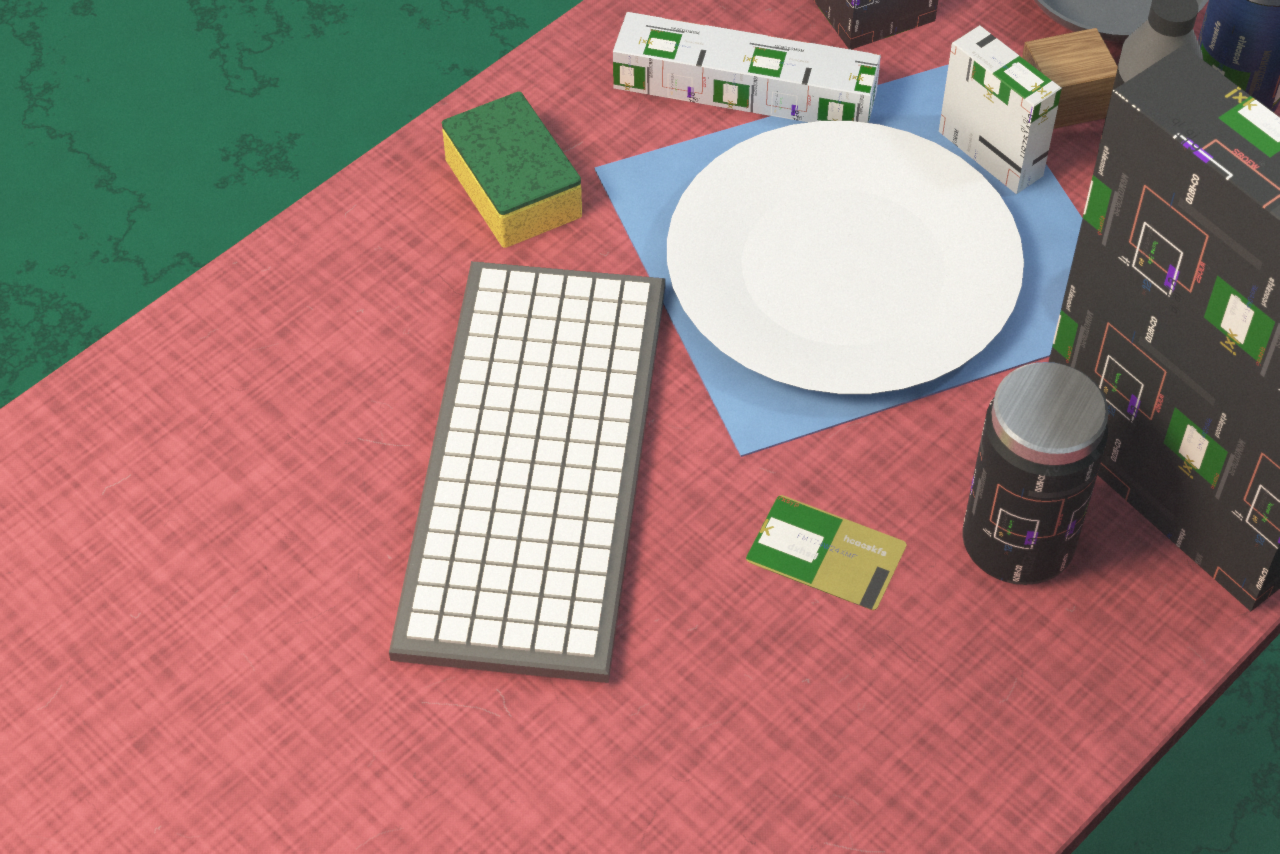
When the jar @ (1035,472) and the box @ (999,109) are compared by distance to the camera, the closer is the jar.
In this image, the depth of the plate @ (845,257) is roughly 1.50 metres.
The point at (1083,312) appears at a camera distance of 1.32 metres.
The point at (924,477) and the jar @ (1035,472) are 0.15 metres apart.
